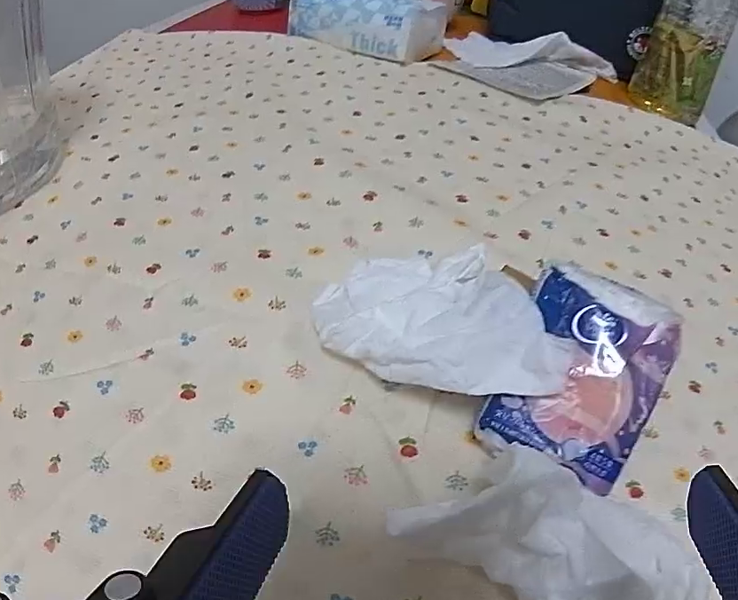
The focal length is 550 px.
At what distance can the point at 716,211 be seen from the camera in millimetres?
354

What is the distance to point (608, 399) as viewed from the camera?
0.556 feet

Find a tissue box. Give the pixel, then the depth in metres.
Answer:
[371,11], 0.455 metres

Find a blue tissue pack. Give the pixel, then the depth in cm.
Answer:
[584, 380], 17.3 cm

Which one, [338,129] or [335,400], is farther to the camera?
[338,129]

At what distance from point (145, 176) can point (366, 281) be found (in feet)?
0.577

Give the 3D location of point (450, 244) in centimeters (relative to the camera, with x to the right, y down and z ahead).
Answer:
(4.2, -2.9, 28.1)

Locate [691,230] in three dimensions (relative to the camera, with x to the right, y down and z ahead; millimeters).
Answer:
(218, -51, 325)

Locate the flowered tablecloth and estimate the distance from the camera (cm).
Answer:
[131, 309], 23.3 cm

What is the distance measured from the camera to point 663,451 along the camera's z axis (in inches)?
7.71

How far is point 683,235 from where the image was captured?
0.320 metres

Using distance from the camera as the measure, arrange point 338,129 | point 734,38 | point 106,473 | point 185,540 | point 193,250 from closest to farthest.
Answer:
point 185,540, point 106,473, point 193,250, point 338,129, point 734,38

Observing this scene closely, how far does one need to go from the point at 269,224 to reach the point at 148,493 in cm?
15.5

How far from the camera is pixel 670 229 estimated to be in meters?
0.323

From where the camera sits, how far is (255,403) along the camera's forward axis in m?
0.203

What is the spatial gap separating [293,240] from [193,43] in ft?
1.158

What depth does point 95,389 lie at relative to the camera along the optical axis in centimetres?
20.1

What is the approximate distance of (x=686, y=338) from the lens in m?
0.246

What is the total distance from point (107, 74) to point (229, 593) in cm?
48.9

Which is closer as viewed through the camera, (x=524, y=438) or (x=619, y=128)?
(x=524, y=438)
